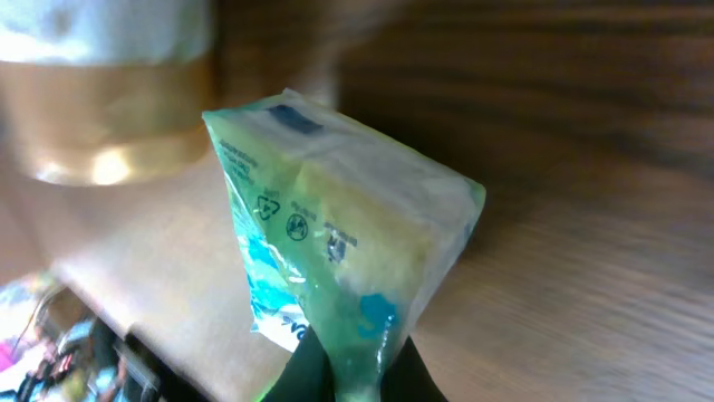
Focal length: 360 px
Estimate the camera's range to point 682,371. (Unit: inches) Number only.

2.7

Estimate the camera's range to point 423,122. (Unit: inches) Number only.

3.1

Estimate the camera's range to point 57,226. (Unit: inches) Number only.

16.4

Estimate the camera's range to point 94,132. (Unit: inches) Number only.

3.2

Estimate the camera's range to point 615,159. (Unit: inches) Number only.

2.3

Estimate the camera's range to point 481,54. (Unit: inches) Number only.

2.5

